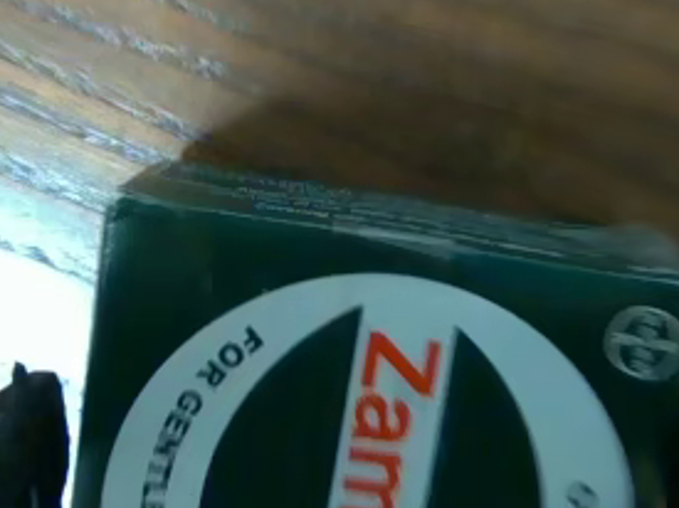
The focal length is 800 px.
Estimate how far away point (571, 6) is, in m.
0.102
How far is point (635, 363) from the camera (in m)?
0.079
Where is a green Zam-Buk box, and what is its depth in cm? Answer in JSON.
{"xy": [388, 383], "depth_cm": 7.8}
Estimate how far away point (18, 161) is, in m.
0.104
